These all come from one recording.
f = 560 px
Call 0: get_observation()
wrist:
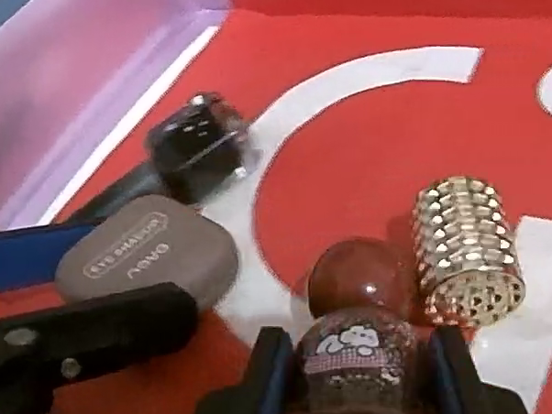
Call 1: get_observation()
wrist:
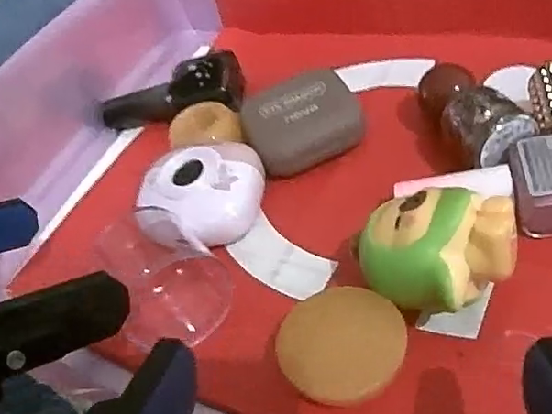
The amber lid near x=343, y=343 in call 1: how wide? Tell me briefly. The width across the amber lid near x=343, y=343 in call 1 works out to 38 mm.
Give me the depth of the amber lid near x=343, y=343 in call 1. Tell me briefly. The range from the camera to the amber lid near x=343, y=343 in call 1 is 157 mm.
